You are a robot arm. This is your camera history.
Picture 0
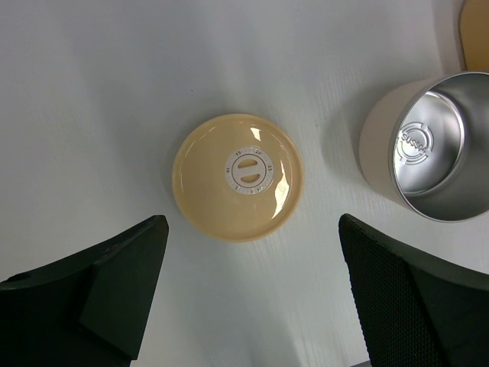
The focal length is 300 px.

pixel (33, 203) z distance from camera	0.255 meters
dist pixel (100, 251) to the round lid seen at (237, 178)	0.170 meters
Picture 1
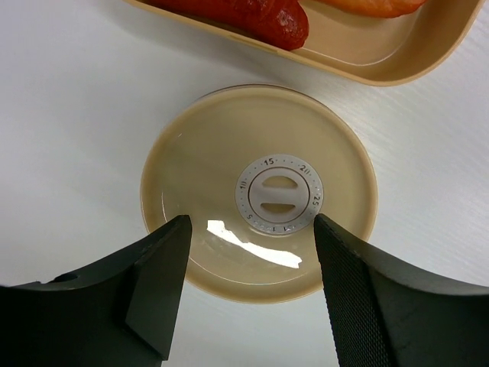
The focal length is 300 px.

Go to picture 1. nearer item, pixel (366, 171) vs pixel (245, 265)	Pixel (366, 171)
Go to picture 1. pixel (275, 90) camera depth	0.127 meters
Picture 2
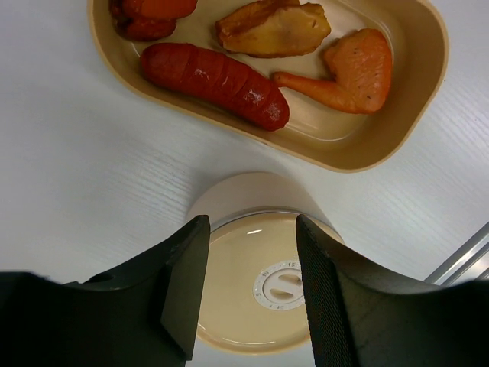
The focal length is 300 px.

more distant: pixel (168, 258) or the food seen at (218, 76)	The food seen at (218, 76)
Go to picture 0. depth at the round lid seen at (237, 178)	0.261 meters
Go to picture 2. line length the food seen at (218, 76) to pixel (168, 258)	0.113 meters
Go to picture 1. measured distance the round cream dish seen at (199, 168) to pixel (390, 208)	0.150 meters
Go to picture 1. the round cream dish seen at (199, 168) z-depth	0.142 meters
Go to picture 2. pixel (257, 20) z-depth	0.168 meters
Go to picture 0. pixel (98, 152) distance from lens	0.252 meters
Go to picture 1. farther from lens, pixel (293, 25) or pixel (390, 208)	Pixel (390, 208)
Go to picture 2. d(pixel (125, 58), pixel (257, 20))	0.077 meters
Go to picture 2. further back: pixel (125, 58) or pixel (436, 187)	Pixel (436, 187)
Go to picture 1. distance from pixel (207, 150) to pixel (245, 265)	0.065 meters
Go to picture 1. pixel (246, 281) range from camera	0.163 meters
